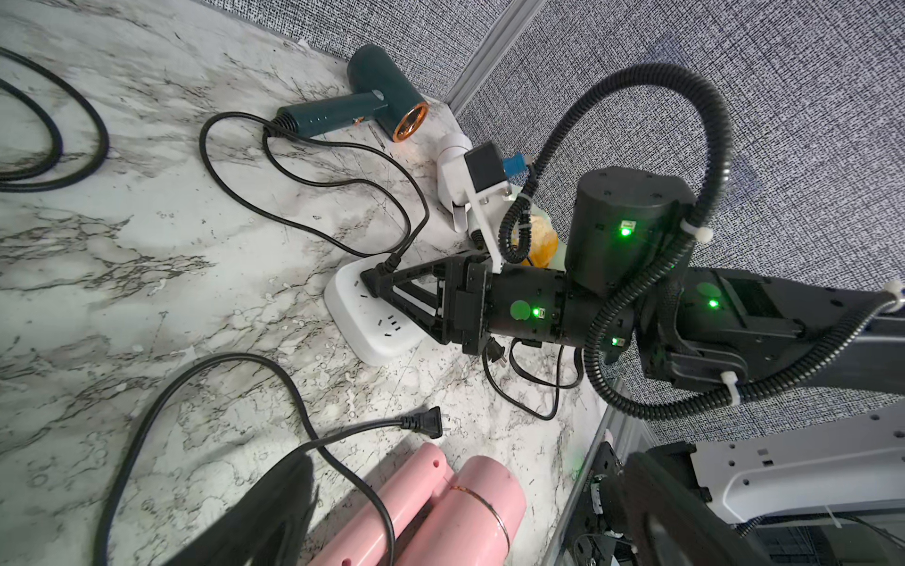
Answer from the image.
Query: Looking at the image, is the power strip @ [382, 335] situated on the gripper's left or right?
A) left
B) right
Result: A)
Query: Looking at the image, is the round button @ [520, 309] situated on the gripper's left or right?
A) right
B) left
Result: A)
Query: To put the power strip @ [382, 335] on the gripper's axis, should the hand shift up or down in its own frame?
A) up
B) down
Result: B)
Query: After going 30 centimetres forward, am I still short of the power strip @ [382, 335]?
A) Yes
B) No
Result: B)
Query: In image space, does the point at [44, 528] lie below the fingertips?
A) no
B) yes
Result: B)
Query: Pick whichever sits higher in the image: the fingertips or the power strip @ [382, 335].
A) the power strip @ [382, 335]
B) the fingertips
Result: A)
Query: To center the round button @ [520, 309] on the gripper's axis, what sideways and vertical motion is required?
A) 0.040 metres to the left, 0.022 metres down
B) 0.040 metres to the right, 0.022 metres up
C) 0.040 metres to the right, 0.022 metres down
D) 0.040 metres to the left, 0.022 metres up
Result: C)
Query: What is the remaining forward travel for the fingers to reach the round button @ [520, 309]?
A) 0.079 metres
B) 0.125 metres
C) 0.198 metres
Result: B)
